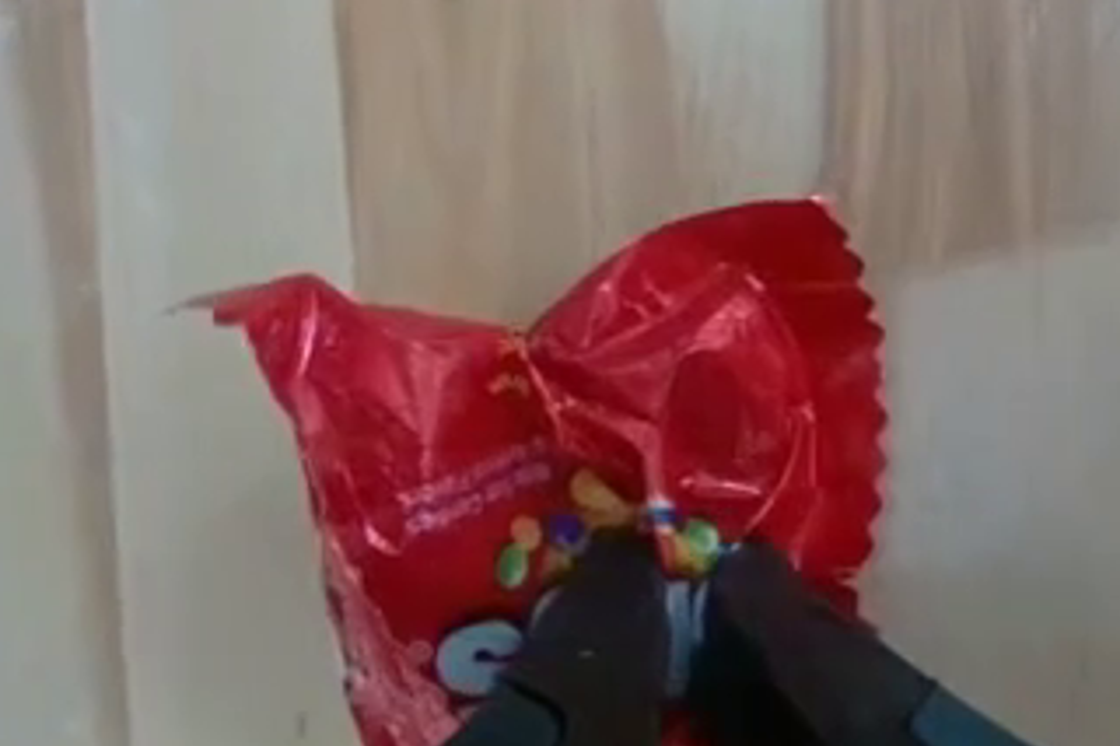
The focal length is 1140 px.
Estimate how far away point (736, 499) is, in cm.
10.2
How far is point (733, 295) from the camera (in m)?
0.103
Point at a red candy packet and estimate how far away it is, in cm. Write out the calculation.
Pixel: (670, 415)
Edge pixels: (318, 534), (872, 326)
Apparent size = √((872 - 318)² + (534 - 326)²) = 592 px
Real size ≈ 5.5 cm
Distance from the camera = focal length × real size / apparent size = 1140 × 5.5 / 592 = 10.6 cm
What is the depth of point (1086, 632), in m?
0.092
